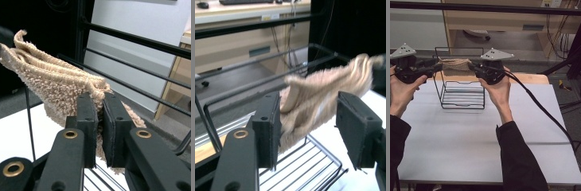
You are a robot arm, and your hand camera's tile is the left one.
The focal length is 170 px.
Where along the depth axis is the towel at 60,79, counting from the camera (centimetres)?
~13.3 centimetres.
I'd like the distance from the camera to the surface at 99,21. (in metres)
~1.545 metres.
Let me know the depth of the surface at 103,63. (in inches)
~66.7 inches.
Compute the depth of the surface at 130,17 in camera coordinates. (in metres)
~1.347 metres.
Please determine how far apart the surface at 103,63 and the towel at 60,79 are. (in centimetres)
~159.2 centimetres.
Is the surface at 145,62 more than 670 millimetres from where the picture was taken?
Yes.
